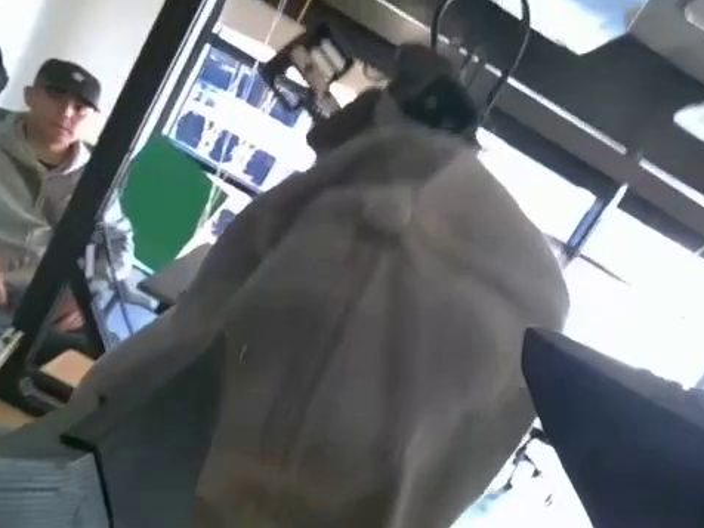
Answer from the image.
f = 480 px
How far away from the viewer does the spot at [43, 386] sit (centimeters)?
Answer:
69.9 centimeters
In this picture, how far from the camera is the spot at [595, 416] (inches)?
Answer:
3.3 inches
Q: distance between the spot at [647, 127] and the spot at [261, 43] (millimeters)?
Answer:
2859 millimeters
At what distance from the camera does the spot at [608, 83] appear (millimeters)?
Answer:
3461 millimeters
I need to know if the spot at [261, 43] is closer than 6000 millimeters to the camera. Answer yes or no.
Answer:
yes
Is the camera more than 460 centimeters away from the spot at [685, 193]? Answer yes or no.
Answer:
no
